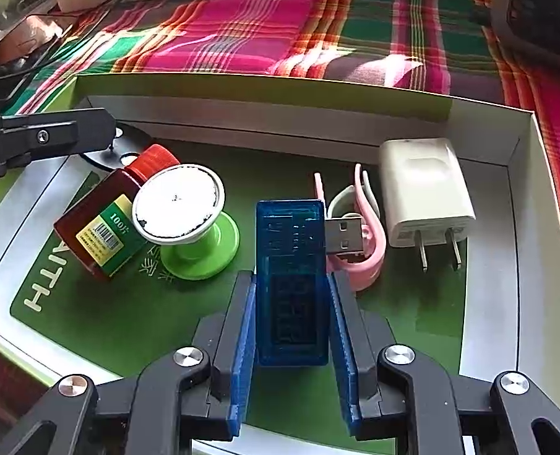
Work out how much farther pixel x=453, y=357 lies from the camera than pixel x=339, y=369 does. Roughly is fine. Close to 28 mm.
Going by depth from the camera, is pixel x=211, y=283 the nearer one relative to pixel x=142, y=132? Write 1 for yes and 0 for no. 1
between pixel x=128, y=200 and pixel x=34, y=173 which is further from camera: Pixel x=34, y=173, by depth.
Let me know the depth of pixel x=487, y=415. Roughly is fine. 65 mm from the camera.
